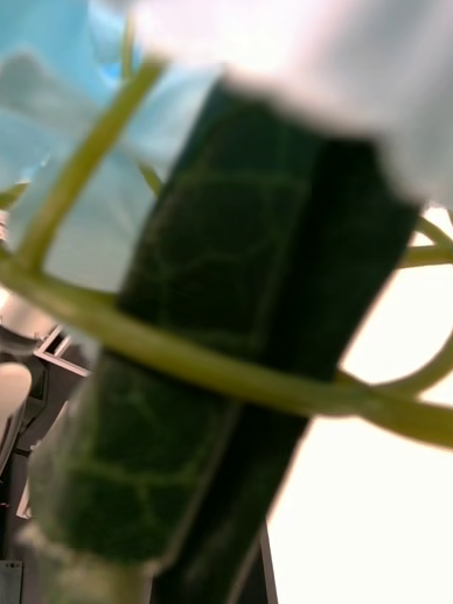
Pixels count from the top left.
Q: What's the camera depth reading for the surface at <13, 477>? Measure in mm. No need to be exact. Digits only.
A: 2854
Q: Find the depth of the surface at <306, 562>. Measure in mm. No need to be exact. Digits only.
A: 467
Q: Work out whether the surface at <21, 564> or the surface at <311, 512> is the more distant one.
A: surface at <21, 564>
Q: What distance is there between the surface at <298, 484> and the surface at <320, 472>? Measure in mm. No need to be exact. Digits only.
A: 32
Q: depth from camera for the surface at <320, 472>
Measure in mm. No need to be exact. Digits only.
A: 501
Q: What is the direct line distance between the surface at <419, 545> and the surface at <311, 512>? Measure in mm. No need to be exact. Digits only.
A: 118
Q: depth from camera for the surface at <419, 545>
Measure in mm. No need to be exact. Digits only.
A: 400
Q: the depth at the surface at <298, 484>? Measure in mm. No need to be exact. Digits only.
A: 517
